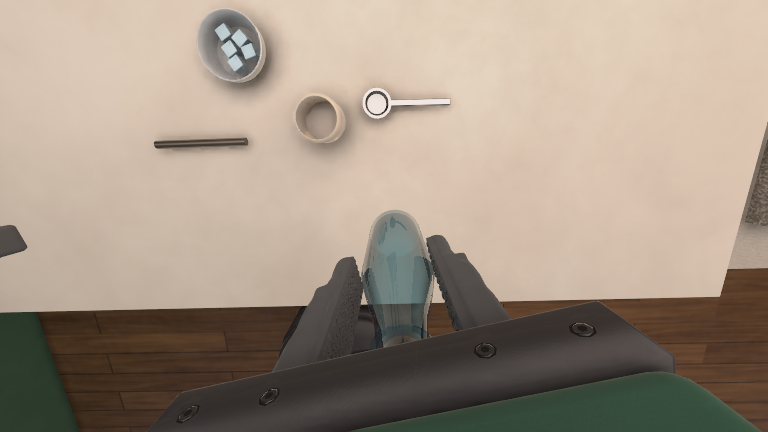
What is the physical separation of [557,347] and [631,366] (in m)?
0.011

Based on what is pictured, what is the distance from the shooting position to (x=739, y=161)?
56.1 cm

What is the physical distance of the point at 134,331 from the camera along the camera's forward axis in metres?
1.560

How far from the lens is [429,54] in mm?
525

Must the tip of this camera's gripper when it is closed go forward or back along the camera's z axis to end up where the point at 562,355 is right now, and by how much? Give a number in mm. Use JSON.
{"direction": "back", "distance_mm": 128}

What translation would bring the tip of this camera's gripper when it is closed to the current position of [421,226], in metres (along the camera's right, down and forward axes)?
(0.073, -0.008, 0.421)

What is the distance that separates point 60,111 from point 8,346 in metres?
1.748

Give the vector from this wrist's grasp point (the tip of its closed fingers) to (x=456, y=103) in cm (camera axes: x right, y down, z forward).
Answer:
(13.3, -24.7, 36.1)

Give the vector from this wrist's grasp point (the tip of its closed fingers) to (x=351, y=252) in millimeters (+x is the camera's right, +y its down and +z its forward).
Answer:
(-78, 49, 437)

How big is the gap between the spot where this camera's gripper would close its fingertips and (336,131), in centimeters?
36.5

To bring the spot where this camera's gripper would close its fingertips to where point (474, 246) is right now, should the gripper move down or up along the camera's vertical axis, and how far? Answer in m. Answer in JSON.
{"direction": "down", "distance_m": 0.035}

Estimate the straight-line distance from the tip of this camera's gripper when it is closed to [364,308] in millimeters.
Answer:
556

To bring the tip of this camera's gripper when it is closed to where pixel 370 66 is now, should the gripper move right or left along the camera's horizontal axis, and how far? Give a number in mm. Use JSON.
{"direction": "left", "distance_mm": 32}

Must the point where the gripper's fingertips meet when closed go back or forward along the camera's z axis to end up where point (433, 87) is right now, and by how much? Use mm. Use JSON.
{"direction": "forward", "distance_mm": 355}

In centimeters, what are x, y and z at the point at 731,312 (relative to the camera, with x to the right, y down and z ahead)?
(181.0, 50.2, 147.5)

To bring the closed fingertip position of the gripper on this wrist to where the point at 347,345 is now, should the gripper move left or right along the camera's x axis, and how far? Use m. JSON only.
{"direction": "left", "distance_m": 0.022}

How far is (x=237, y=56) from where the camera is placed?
1.667 feet

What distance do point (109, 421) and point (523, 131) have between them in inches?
104.64

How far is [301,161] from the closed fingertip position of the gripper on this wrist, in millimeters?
452

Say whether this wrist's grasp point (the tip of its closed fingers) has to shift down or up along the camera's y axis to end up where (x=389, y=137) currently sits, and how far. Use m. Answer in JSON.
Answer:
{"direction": "up", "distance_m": 0.186}
